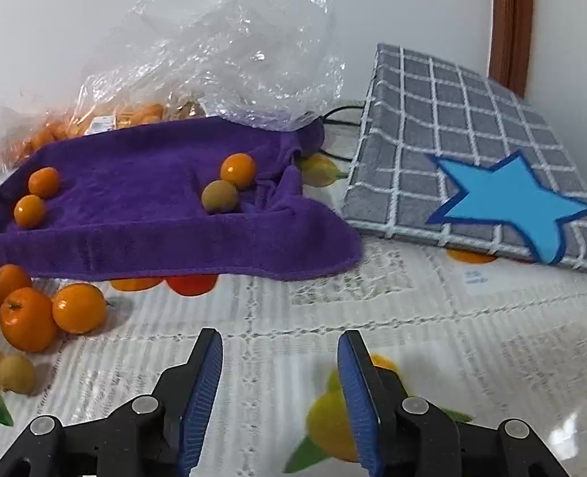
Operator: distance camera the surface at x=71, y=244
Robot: 21.5 centimetres.
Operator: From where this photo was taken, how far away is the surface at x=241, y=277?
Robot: 22.7 centimetres.
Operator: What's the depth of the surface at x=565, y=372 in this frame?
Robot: 14.8 centimetres.
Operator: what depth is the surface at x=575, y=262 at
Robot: 20.1 centimetres.
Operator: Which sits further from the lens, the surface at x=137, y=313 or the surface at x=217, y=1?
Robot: The surface at x=217, y=1.
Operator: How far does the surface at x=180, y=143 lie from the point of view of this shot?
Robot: 38.0 centimetres.
